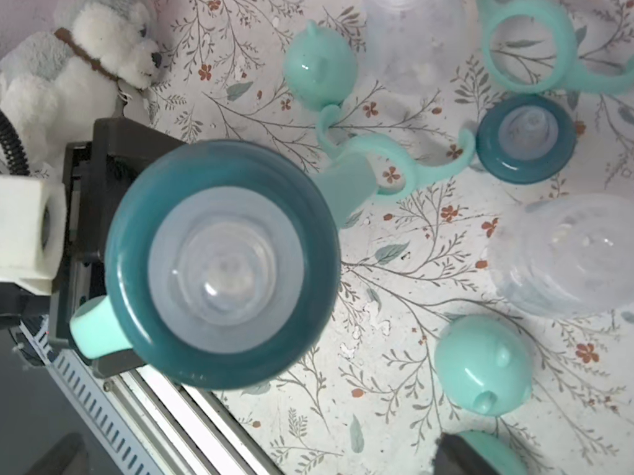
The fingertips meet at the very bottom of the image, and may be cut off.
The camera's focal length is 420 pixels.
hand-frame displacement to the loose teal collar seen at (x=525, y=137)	right: 19.5 cm / up: 0.3 cm / forward: 24.5 cm
